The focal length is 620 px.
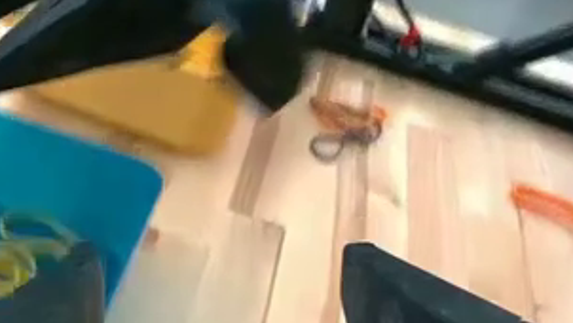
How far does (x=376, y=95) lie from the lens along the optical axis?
0.621 meters

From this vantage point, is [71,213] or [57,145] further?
[71,213]

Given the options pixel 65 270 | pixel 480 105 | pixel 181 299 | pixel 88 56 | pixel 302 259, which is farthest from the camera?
pixel 480 105

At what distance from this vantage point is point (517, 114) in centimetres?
68.1

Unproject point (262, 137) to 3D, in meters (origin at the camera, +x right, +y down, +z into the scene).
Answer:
(-0.021, -0.019, 0.508)

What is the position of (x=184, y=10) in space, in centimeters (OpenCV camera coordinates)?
(-3.4, -5.0, 20.1)

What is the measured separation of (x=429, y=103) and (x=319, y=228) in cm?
25.1

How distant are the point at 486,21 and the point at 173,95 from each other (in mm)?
2873

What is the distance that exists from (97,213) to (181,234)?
0.062 meters

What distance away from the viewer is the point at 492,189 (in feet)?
1.828

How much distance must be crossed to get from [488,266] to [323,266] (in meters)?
0.131

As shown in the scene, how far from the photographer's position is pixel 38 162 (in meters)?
0.343

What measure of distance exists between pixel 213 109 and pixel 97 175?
110mm

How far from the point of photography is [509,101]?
676mm

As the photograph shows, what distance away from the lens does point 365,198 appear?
49.1 cm

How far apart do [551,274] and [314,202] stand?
18.1cm

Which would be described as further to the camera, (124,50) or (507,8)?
(507,8)

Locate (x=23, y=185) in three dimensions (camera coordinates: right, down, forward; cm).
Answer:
(-15.9, 1.4, 35.1)

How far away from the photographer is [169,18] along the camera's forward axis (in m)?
0.206

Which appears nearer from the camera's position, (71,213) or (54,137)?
(54,137)

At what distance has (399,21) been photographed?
0.716 meters

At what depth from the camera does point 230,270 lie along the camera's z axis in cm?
38.8

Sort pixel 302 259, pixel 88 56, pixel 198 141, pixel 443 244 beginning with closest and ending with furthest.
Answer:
pixel 88 56 < pixel 302 259 < pixel 198 141 < pixel 443 244
